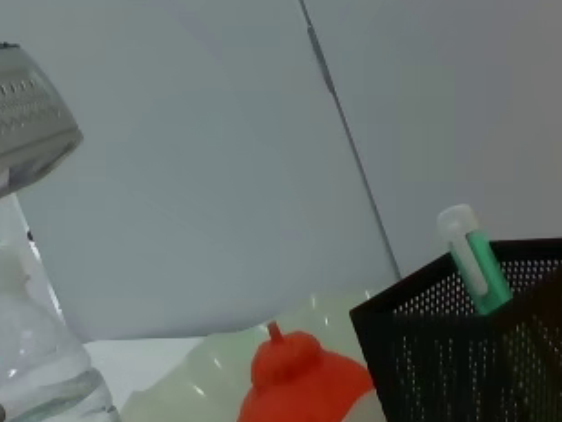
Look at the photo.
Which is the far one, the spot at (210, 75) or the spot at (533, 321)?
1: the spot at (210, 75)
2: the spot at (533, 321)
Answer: 1
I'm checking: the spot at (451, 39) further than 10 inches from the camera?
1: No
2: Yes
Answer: 2
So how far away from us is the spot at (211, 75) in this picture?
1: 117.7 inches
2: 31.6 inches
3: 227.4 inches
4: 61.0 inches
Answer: 2
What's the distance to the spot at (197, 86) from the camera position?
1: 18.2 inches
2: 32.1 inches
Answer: 2
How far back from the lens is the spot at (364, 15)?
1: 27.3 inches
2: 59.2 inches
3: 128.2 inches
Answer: 1
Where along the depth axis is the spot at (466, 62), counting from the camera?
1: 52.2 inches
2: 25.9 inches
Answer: 2
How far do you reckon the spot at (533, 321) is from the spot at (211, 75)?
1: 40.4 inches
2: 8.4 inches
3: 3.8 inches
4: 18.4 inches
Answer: 4
